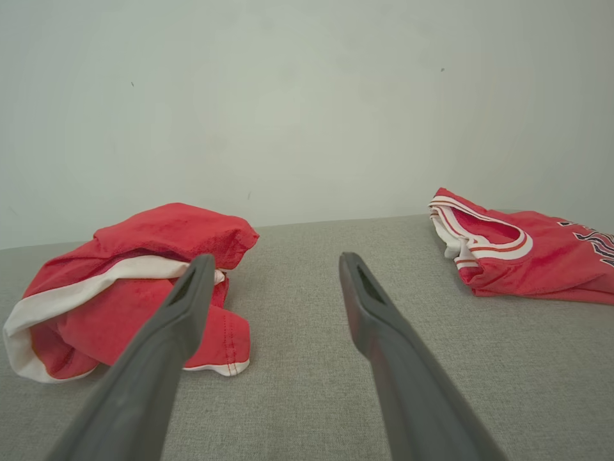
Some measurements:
depth reading for the garment at [134, 294] ... 0.226 metres
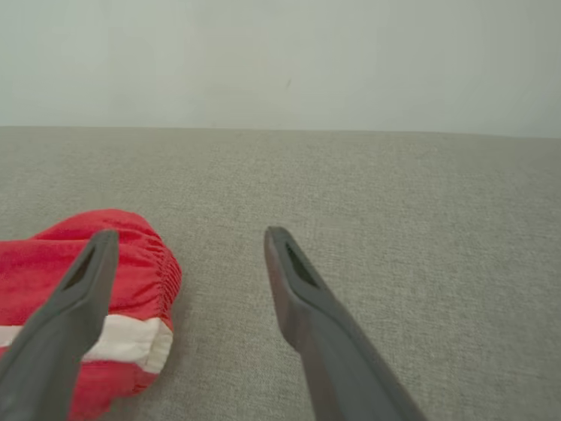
depth reading for the spot at pixel [411, 140] ... 0.364 metres
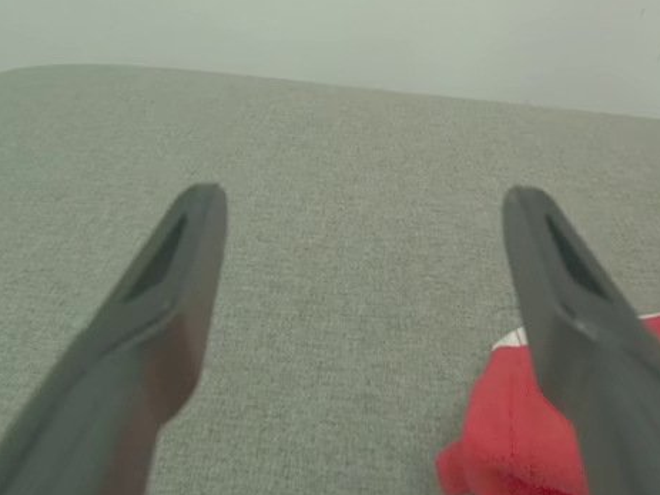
depth reading for the spot at pixel [217, 20] ... 0.647 metres
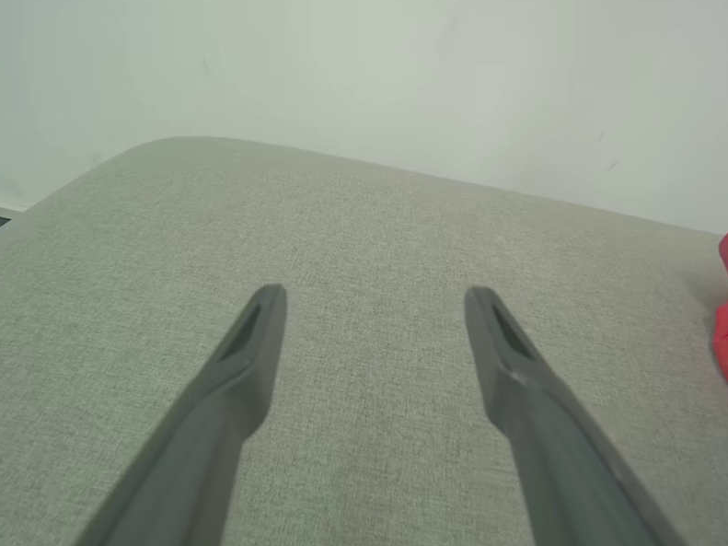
depth reading for the spot at pixel [163, 163] ... 0.417 metres
